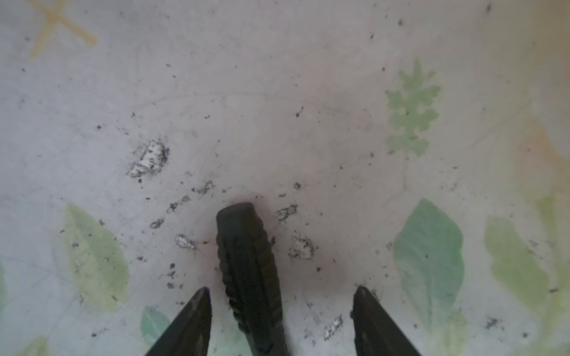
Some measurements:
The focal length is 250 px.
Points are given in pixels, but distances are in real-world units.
* **Euclidean point (x=514, y=326)–point (x=345, y=123):** 114 millimeters
* **point (x=513, y=194)–point (x=411, y=85) distance:** 62 millimeters
* **lens-to-point (x=345, y=123) distance:** 98 millimeters
* **point (x=118, y=188) depth estimate:** 99 millimeters
